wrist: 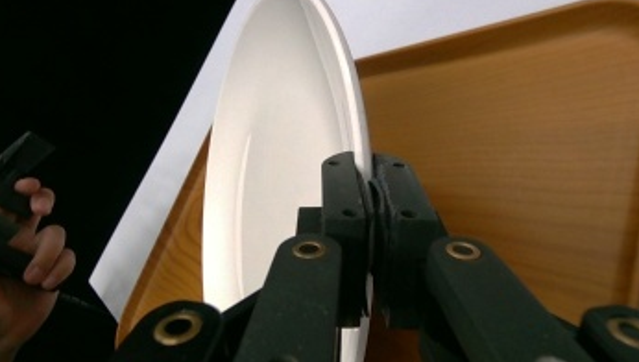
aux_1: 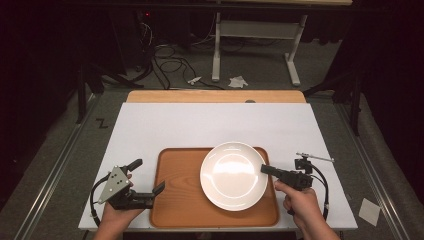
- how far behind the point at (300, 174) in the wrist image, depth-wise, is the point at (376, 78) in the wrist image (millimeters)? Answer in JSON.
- {"value_mm": 64}
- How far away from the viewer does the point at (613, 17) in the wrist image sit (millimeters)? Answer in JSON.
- {"value_mm": 152}
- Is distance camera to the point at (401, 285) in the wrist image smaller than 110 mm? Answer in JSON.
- {"value": true}
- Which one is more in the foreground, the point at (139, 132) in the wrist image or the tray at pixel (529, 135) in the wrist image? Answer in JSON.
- {"value": "tray at pixel (529, 135) in the wrist image"}
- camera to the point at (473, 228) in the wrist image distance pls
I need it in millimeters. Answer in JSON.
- {"value_mm": 166}
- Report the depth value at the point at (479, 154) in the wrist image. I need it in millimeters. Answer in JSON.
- {"value_mm": 179}
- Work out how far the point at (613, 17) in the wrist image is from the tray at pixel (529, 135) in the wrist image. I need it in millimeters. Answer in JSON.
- {"value_mm": 54}
